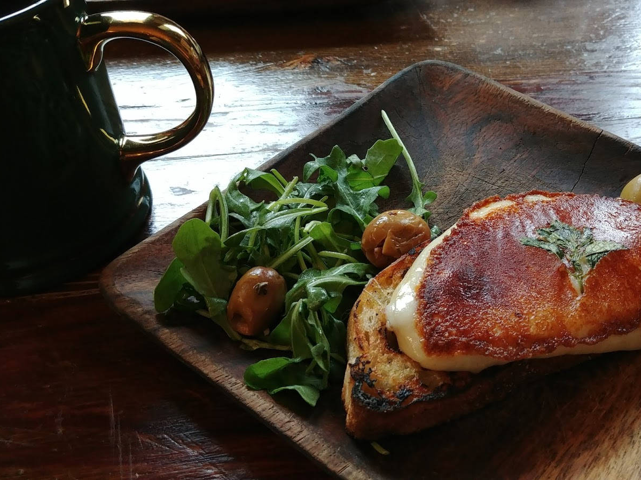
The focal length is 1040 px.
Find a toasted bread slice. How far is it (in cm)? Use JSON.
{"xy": [524, 306], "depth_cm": 32.7}
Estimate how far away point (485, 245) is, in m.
0.34
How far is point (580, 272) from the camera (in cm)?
33.5
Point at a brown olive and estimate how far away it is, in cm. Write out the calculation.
Position in the image: (393, 236)
Edge pixels: (364, 251), (424, 221)
Apparent size = √((424 − 364)² + (251 − 221)²) = 67 px
Real size ≈ 2.4 cm
Distance from the camera = focal length × real size / apparent size = 1040 × 2.4 / 67 = 37.3 cm
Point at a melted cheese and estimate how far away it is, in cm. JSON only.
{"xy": [475, 364], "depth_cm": 32.3}
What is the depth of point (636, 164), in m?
0.41
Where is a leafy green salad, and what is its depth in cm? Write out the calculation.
Position in the image: (292, 260)
Edge pixels: (228, 334), (392, 126)
Apparent size = √((392 − 228)² + (334 − 126)²) = 265 px
Real size ≈ 9.3 cm
Distance from the camera = focal length × real size / apparent size = 1040 × 9.3 / 265 = 36.5 cm
